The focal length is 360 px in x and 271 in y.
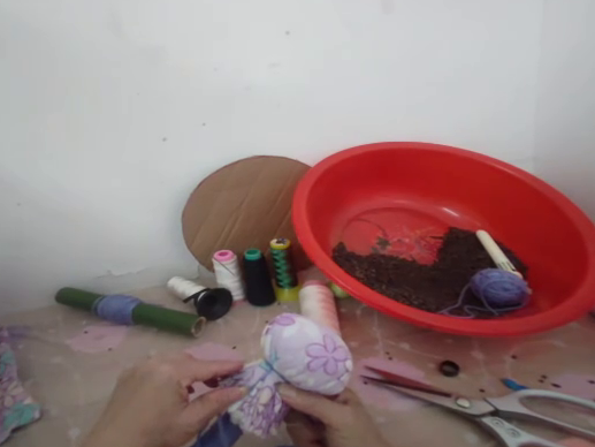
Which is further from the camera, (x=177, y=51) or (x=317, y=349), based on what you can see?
(x=177, y=51)

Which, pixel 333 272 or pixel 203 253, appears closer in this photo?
pixel 333 272

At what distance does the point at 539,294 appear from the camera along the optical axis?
0.546 metres

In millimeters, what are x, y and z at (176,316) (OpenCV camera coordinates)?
(-191, 192, 565)

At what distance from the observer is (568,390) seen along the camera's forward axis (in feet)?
1.464

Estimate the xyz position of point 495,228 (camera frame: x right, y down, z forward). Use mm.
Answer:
(305, 6, 633)

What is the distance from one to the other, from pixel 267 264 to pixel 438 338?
254mm

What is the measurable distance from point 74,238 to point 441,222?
63.1 cm

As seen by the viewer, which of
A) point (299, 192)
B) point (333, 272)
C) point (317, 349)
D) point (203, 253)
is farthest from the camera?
point (203, 253)

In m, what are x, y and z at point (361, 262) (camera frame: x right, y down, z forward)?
(0.097, 0.079, 0.609)

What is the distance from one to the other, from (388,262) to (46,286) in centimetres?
58.3

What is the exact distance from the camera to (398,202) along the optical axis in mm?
632

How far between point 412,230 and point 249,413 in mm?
470

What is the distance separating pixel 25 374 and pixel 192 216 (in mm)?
352

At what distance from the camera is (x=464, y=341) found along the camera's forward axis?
51.4 cm

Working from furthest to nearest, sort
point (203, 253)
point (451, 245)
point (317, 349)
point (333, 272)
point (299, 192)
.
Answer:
1. point (451, 245)
2. point (203, 253)
3. point (299, 192)
4. point (333, 272)
5. point (317, 349)

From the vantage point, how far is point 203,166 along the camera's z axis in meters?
0.582

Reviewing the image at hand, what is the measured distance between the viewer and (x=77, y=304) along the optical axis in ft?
1.864

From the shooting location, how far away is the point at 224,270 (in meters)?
0.552

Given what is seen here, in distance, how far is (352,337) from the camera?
0.520 metres

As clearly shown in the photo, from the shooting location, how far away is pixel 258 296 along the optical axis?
58.7 cm

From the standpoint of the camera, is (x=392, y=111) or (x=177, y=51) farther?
(x=392, y=111)

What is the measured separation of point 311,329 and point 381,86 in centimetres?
51.2
